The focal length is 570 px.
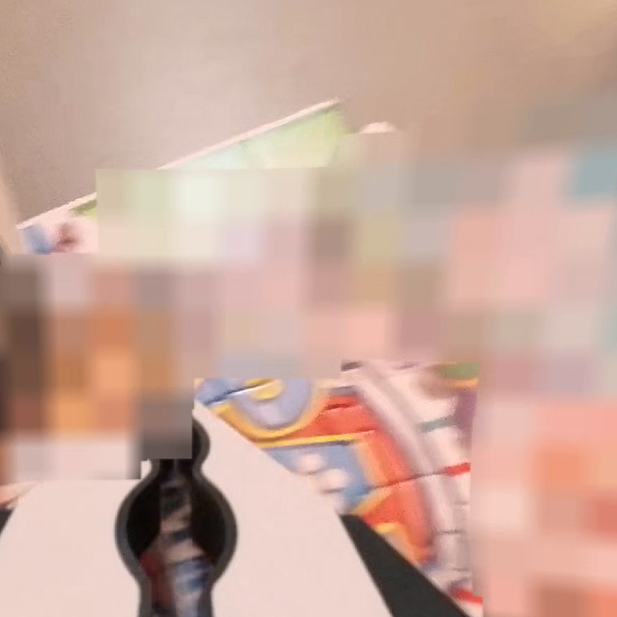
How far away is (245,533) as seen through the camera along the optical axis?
3.33 inches

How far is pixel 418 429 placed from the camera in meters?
0.16

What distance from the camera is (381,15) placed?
0.732ft

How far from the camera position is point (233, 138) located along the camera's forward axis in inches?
7.73

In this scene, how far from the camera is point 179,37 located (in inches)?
8.44

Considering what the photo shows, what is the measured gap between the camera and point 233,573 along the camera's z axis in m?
0.07

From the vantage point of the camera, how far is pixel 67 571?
7.0cm
